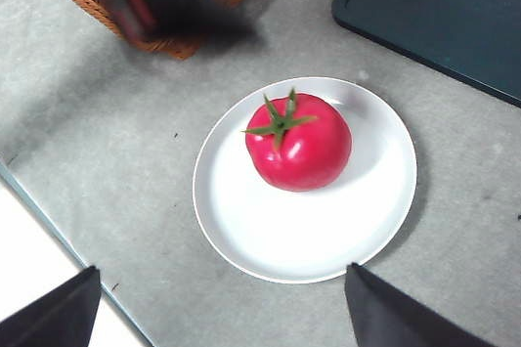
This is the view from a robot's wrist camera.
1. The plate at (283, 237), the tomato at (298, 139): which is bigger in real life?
plate
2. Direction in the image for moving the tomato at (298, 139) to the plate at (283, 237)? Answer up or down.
down
